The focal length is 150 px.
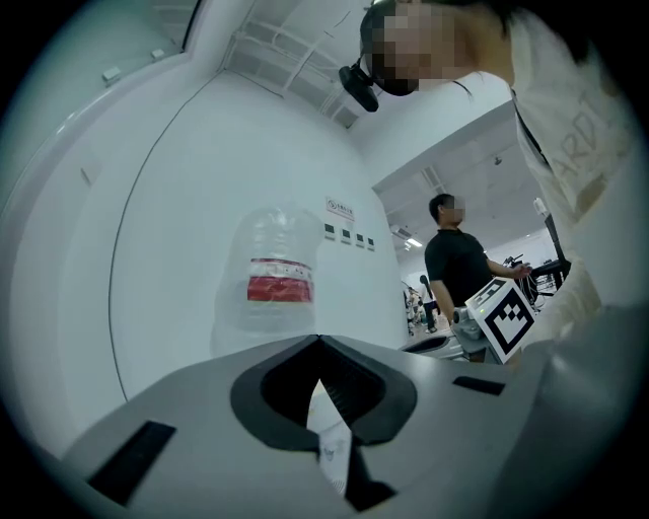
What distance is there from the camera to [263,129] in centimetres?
81.9

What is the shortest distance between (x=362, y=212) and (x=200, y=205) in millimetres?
1141

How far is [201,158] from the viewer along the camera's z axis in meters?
0.52

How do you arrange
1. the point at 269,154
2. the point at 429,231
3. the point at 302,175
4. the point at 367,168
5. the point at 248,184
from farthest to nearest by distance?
the point at 429,231
the point at 367,168
the point at 302,175
the point at 269,154
the point at 248,184

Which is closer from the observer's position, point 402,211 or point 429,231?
point 402,211

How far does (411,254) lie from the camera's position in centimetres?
555.5

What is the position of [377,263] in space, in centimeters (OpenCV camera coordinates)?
(43.0, 3.5, 116.8)

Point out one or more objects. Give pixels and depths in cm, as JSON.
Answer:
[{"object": "bottle", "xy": [276, 279], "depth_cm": 34.8}]

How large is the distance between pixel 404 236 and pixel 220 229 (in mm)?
5256

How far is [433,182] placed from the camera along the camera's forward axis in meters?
3.05

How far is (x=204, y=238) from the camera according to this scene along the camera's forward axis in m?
0.47

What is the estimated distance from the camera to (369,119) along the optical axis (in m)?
1.70

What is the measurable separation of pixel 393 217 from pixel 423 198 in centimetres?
104.8

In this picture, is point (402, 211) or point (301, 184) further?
point (402, 211)

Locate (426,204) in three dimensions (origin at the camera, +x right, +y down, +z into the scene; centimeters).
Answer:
(294.9, -156.2, 375.7)

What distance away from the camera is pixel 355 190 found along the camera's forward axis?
131.6cm

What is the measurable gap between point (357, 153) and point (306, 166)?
3.898ft

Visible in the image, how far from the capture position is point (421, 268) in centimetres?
519.0
